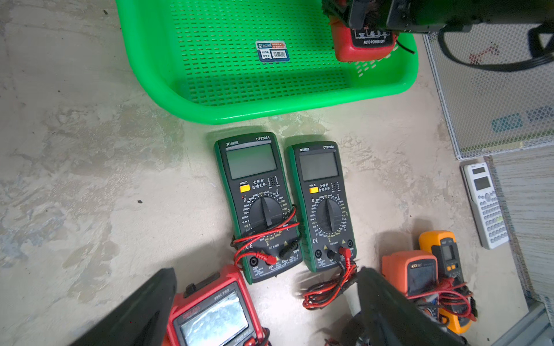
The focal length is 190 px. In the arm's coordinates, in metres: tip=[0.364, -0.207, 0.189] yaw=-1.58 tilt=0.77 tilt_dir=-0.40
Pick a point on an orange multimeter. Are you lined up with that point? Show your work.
Orange multimeter: at (437, 242)
Where the gripper would land if it went straight down: (225, 240)
Error right in the picture ≈ 0.336 m
Error up in the picture ≈ -0.013 m
Picture right, in the arm's axes = (cos(yaw), sin(yaw)) = (cos(-1.58), sin(-1.58)) = (-0.009, -1.000)
Picture up, in the arm's axes = (-sin(yaw), cos(yaw)) = (1.000, -0.009)
Move = error right · picture right + error up · picture up = 0.336 · (-0.009, -1.000) + (-0.013) · (1.000, -0.009) = (-0.016, -0.336) m
Goal = tip + move = (0.364, -0.207) + (-0.016, -0.336) = (0.348, -0.543) m
Length of the move = √((-0.016)² + (-0.336)²) = 0.336 m
Lined up (within 0.02 m)? 0.336 ≥ 0.02, so no
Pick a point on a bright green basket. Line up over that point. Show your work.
Bright green basket: at (199, 69)
Where the gripper would land if it went straight down: (225, 240)
Error right in the picture ≈ -0.046 m
Error up in the picture ≈ 0.214 m
Picture right, in the arm's axes = (cos(yaw), sin(yaw)) = (cos(-1.58), sin(-1.58)) = (-0.009, -1.000)
Picture up, in the arm's axes = (-sin(yaw), cos(yaw)) = (1.000, -0.009)
Move = error right · picture right + error up · picture up = -0.046 · (-0.009, -1.000) + 0.214 · (1.000, -0.009) = (0.214, 0.044) m
Goal = tip + move = (0.364, -0.207) + (0.214, 0.044) = (0.578, -0.163) m
Length of the move = √(0.214² + 0.044²) = 0.218 m
Lined up before the move (within 0.02 m)? 0.218 ≥ 0.02, so no
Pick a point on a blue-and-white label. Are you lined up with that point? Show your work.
Blue-and-white label: at (272, 51)
Where the gripper would land if it went straight down: (225, 240)
Error right in the picture ≈ 0.060 m
Error up in the picture ≈ 0.269 m
Picture right, in the arm's axes = (cos(yaw), sin(yaw)) = (cos(-1.58), sin(-1.58)) = (-0.009, -1.000)
Picture up, in the arm's axes = (-sin(yaw), cos(yaw)) = (1.000, -0.009)
Move = error right · picture right + error up · picture up = 0.060 · (-0.009, -1.000) + 0.269 · (1.000, -0.009) = (0.268, -0.062) m
Goal = tip + move = (0.364, -0.207) + (0.268, -0.062) = (0.632, -0.269) m
Length of the move = √(0.268² + (-0.062)²) = 0.275 m
Lined up (within 0.02 m)? 0.275 ≥ 0.02, so no
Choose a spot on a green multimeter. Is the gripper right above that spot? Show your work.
Green multimeter: at (314, 157)
Where the gripper would land if it went straight down: (225, 240)
Error right in the picture ≈ 0.119 m
Error up in the picture ≈ 0.105 m
Picture right, in the arm's axes = (cos(yaw), sin(yaw)) = (cos(-1.58), sin(-1.58)) = (-0.009, -1.000)
Picture up, in the arm's axes = (-sin(yaw), cos(yaw)) = (1.000, -0.009)
Move = error right · picture right + error up · picture up = 0.119 · (-0.009, -1.000) + 0.105 · (1.000, -0.009) = (0.104, -0.120) m
Goal = tip + move = (0.364, -0.207) + (0.104, -0.120) = (0.468, -0.327) m
Length of the move = √(0.104² + (-0.120)²) = 0.159 m
Lined up (within 0.02 m)? 0.159 ≥ 0.02, so no
